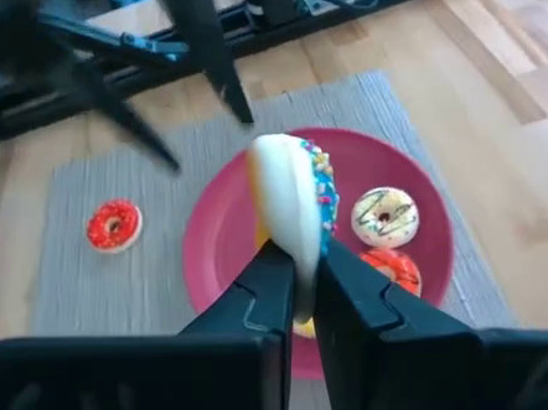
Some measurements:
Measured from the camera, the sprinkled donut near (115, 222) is 36.2 centimeters away.
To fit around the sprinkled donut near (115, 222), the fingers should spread 4.9 centimeters.
